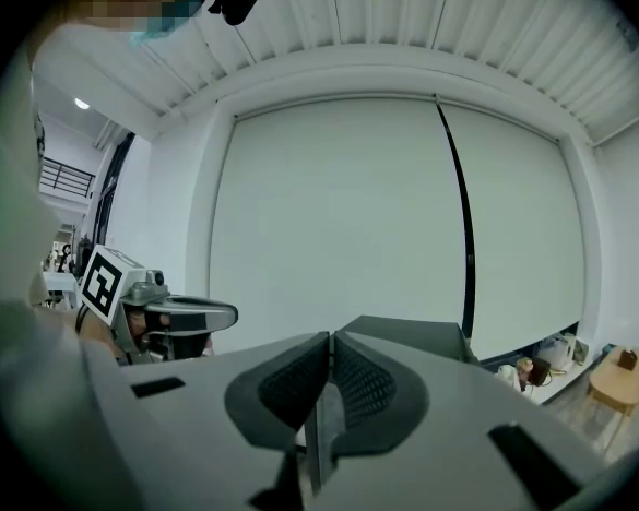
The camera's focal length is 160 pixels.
Judging by eye, point (252, 223) is 107.0 centimetres from the camera.
For point (423, 305) versus point (314, 177), the deeper object is point (314, 177).
Of point (219, 273) and point (359, 308), the shallower in depth is point (359, 308).
Point (220, 258) is at a depth of 110.9 centimetres.
In the real scene, point (220, 258) and point (219, 273) are separated by 11.0 centimetres, point to point.
Measured from the camera, point (404, 283) is 86.3 centimetres away.
